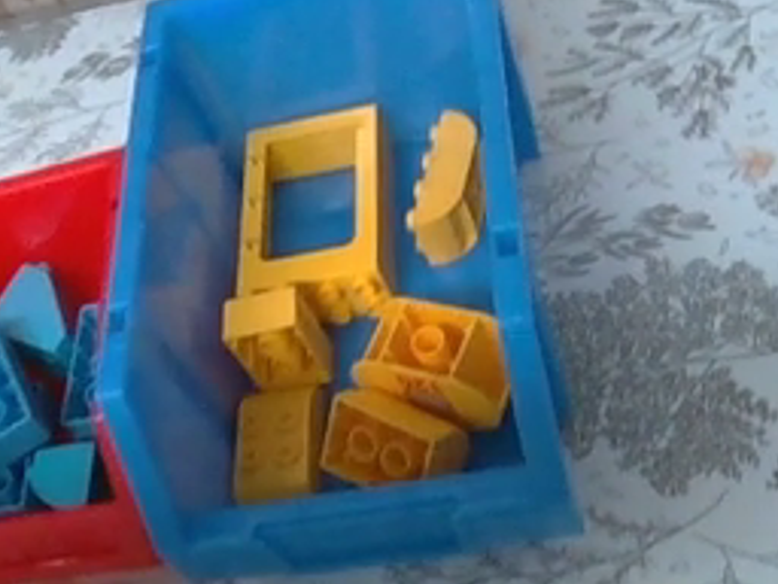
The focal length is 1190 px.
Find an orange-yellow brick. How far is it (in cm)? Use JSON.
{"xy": [384, 442], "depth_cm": 46.0}
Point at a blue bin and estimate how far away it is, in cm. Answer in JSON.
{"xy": [390, 22], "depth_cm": 51.4}
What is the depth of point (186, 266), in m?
0.482
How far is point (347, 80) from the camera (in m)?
0.543
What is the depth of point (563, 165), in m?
0.538
